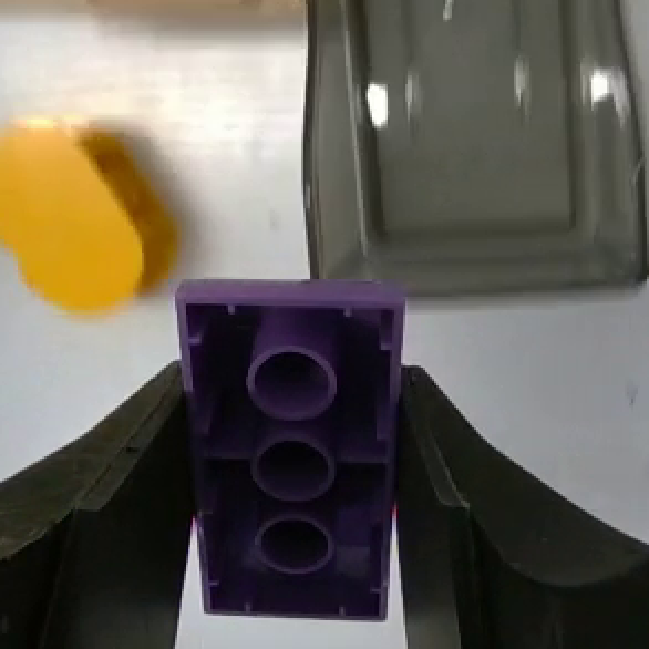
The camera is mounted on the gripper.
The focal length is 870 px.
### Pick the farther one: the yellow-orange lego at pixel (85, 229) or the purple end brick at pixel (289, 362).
The yellow-orange lego.

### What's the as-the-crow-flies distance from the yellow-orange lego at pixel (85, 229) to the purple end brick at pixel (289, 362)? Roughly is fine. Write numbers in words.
One hundred forty-three millimetres.

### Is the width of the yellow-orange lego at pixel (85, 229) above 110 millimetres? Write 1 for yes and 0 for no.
0

